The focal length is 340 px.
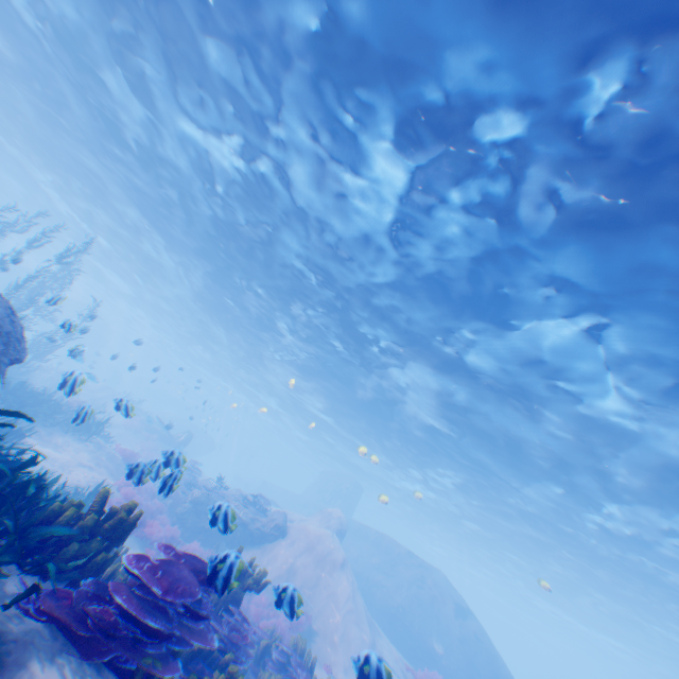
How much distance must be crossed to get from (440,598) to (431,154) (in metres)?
26.1

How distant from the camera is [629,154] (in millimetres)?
7246

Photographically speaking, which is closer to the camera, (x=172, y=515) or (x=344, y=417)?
(x=172, y=515)

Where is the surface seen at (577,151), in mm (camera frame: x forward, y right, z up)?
(7684, 5391, 4262)

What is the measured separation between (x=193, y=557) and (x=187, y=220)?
19251 millimetres

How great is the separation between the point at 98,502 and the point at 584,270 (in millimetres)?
12232

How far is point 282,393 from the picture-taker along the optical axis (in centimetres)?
3681

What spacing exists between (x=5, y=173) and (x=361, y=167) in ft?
132

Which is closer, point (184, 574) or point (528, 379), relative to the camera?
point (184, 574)

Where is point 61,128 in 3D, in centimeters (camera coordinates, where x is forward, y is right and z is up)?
(2005, -1644, 1244)

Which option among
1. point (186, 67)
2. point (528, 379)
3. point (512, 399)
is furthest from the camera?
point (512, 399)

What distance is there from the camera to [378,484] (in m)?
44.6

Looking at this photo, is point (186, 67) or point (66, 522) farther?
point (186, 67)

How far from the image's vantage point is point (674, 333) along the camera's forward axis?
9.52m

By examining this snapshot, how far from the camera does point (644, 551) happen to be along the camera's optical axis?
1947 centimetres

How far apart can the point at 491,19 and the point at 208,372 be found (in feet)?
169

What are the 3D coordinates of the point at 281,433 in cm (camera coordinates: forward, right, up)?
(5578, -950, -1543)

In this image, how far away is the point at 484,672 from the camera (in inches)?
763

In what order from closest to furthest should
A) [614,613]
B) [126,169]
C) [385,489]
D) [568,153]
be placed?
[568,153] → [126,169] → [614,613] → [385,489]

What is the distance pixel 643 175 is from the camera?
7.38 metres

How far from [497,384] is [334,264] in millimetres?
9223

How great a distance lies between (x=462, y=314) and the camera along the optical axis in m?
13.4

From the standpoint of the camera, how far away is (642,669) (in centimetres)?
4112
